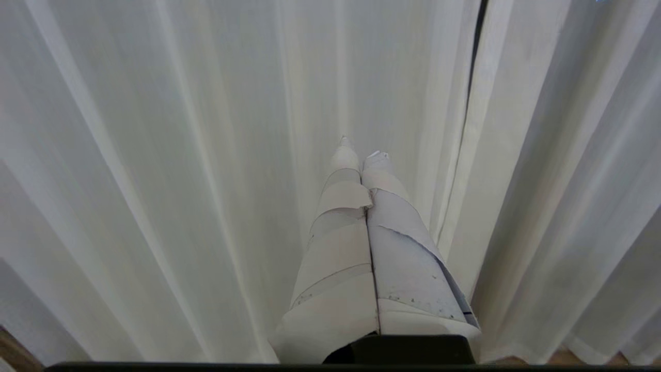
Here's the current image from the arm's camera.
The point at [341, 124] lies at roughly 56 cm from the camera.
